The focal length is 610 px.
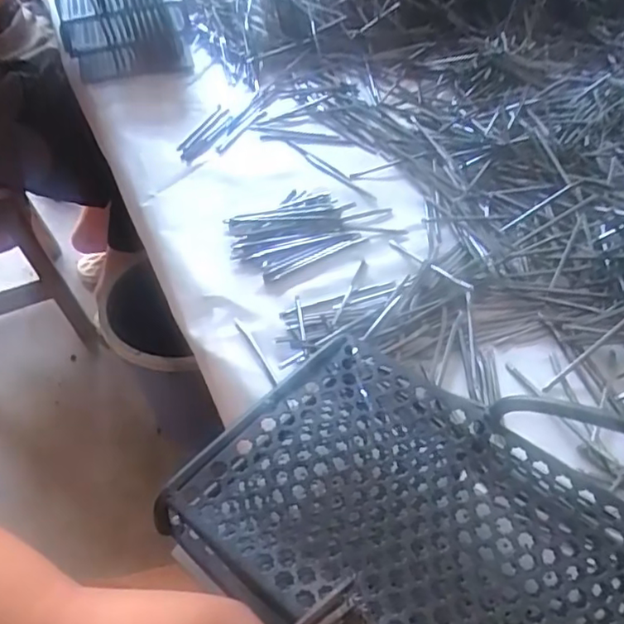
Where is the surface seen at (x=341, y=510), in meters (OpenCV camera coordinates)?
(0.014, 0.096, 0.293)

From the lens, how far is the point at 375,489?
0.300m

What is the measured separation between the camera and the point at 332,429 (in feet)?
1.047

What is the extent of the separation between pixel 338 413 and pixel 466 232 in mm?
299

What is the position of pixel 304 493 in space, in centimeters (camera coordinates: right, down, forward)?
(-0.3, 8.9, 29.6)

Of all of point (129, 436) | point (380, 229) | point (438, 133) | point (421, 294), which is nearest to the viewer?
point (421, 294)

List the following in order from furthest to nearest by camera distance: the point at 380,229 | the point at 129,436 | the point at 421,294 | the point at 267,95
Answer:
the point at 129,436
the point at 267,95
the point at 380,229
the point at 421,294

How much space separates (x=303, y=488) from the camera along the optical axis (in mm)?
297

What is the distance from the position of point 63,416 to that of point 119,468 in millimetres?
147

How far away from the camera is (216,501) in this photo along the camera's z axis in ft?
0.952

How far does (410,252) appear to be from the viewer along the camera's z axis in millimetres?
555

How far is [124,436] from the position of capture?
100.2cm

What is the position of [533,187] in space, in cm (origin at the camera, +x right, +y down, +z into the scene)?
(21.6, -12.2, 59.3)

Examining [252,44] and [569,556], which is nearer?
[569,556]

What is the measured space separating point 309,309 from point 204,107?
1.292 feet

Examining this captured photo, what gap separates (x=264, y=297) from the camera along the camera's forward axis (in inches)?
20.55

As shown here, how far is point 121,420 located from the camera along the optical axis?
101.2 cm

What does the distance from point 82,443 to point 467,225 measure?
763 mm

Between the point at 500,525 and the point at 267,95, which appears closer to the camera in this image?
the point at 500,525

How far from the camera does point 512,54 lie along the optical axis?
2.479ft

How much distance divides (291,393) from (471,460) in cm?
10.2

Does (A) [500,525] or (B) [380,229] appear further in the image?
(B) [380,229]

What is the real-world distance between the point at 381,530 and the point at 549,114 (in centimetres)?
54.3
